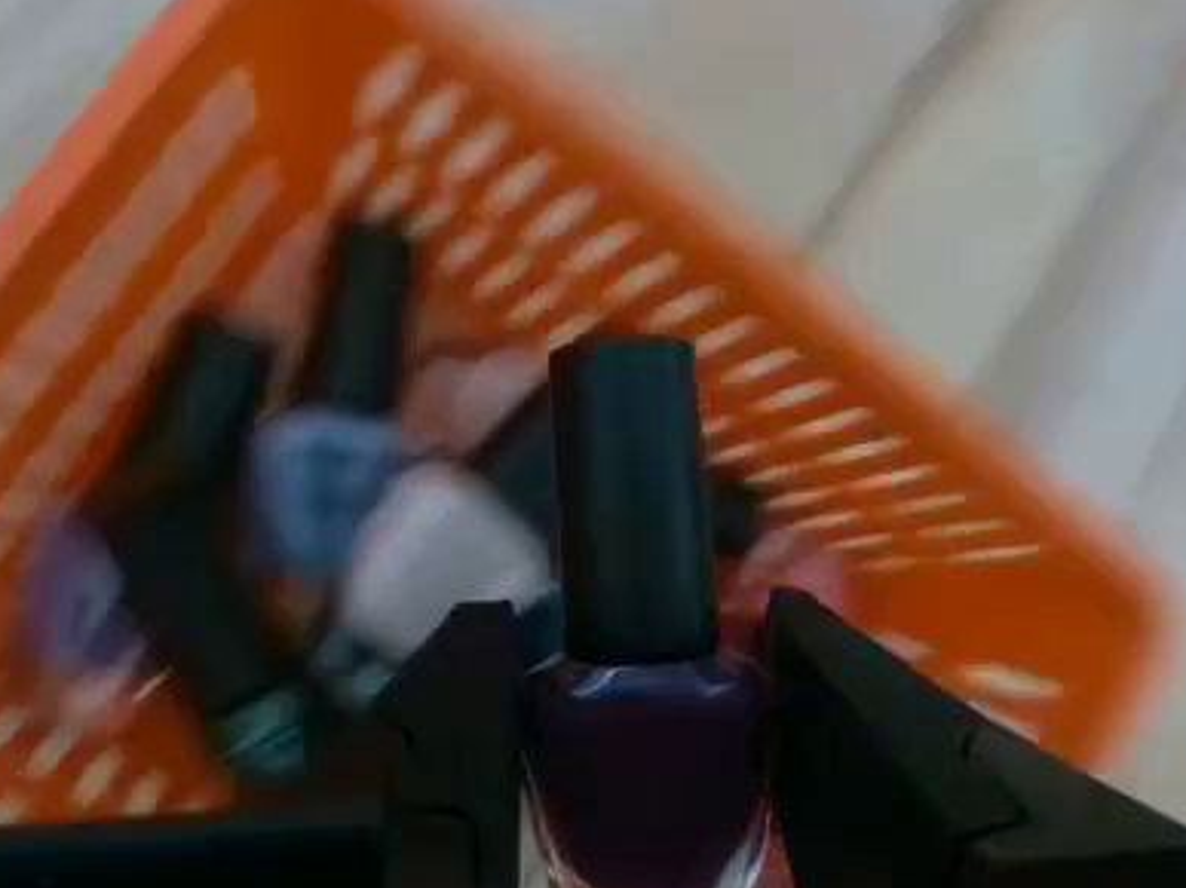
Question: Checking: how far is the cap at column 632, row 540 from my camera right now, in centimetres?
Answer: 9.2 cm

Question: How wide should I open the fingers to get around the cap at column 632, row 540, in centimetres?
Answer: 1.4 cm

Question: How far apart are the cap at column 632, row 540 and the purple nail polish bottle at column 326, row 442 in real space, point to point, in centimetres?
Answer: 6.5 cm

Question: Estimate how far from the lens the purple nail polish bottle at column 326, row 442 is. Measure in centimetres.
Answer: 14.2 cm

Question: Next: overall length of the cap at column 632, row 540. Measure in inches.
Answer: 1.2 in

